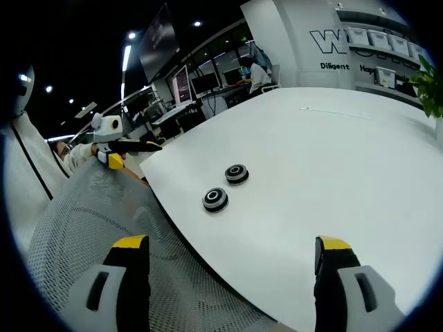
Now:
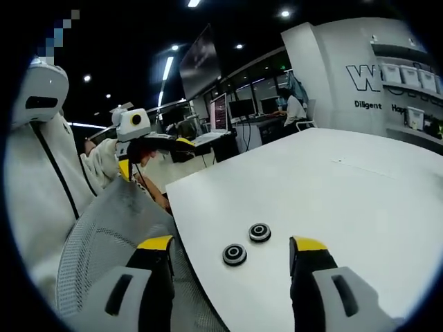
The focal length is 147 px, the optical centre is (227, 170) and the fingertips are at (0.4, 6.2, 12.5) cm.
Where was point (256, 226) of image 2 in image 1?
[232, 167]
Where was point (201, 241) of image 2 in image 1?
[179, 197]
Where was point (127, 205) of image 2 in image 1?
[100, 183]
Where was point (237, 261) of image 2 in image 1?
[218, 204]
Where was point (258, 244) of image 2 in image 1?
[237, 185]
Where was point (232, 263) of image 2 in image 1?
[213, 208]
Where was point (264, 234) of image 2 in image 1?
[240, 173]
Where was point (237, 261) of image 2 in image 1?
[217, 204]
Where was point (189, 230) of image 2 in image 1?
[166, 191]
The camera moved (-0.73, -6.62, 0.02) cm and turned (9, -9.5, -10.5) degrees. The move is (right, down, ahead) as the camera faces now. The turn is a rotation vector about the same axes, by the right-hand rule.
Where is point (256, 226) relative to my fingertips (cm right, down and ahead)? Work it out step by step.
Same point in image 1: (232, 167)
Lens distortion: too large to triangulate
Depth by eye ≈ 27.2 cm
Right of the camera ≈ 5.8 cm
Down from the camera ≈ 11.1 cm
Offset = (right, down, depth) − fingertips = (5.8, 11.1, 27.2) − (0.4, 6.2, 12.5) = (5.4, 4.9, 14.7) cm
Between the fingers? no
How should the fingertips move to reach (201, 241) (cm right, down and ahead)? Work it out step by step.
Same point in image 1: (179, 197)
Lens distortion: too large to triangulate
Depth by eye ≈ 29.3 cm
Right of the camera ≈ -5.8 cm
Down from the camera ≈ 15.6 cm
Offset = (right, down, depth) − fingertips = (-5.8, 15.6, 29.3) − (0.4, 6.2, 12.5) = (-6.2, 9.4, 16.8) cm
Between the fingers? no
